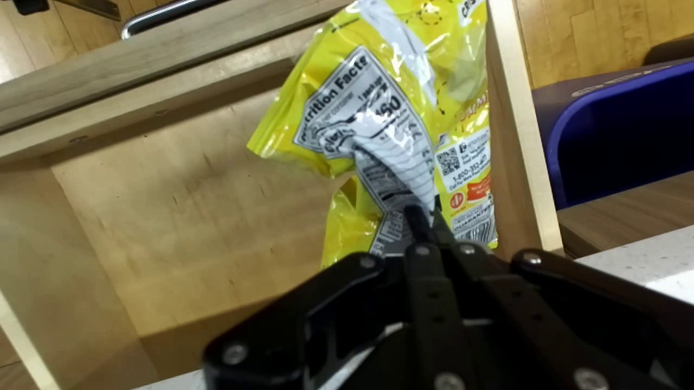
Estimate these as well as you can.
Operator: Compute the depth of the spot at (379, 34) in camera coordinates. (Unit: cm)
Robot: Approximately 13.9 centimeters.
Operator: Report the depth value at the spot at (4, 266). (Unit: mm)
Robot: It's about 267 millimeters away.
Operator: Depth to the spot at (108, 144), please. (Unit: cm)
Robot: Somewhere near 32.4 centimeters.
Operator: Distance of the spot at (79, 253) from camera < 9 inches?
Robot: no
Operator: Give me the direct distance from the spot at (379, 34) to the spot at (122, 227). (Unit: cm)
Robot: Around 30.0 centimeters.
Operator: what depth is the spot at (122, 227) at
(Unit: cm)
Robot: That's 34.1 centimeters.
